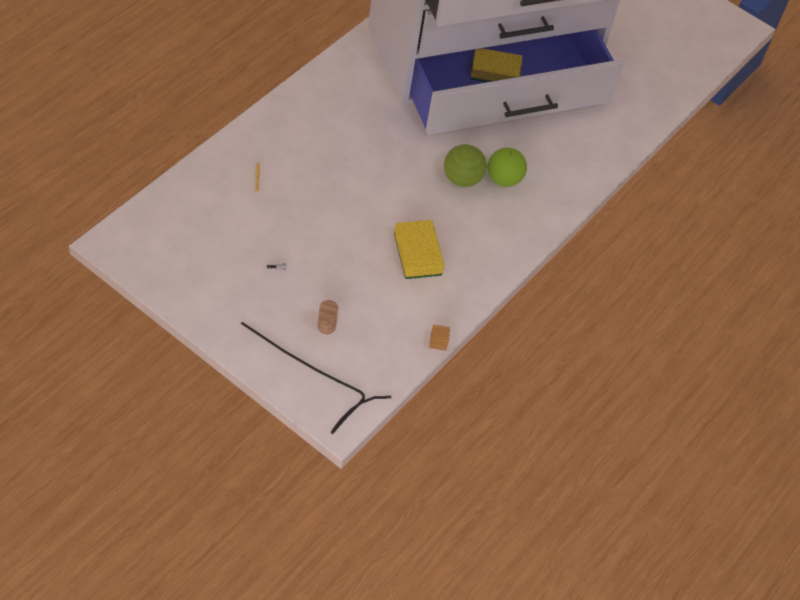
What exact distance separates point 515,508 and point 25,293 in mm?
1354

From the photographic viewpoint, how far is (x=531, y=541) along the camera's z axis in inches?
132.49

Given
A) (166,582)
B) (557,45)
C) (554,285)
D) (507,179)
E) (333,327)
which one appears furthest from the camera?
(554,285)

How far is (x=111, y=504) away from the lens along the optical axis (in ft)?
10.836

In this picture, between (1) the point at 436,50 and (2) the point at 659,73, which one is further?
(2) the point at 659,73

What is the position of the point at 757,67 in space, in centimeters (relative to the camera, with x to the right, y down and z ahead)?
(110.7, -72.0, 438.6)

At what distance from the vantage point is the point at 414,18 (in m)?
2.680

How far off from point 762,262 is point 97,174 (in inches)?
72.88

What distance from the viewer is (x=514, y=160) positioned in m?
2.716

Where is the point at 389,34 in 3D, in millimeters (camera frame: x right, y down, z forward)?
(-21, -534, 2849)

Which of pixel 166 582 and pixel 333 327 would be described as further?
pixel 166 582

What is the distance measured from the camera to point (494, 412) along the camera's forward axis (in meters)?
3.562

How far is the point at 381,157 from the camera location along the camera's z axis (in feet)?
9.107

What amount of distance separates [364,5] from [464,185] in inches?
70.65

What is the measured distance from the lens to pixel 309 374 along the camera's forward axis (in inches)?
97.17

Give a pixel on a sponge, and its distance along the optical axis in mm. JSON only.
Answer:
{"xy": [495, 65], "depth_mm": 2890}

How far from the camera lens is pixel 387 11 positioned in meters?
2.831

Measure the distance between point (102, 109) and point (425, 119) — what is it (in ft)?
4.940
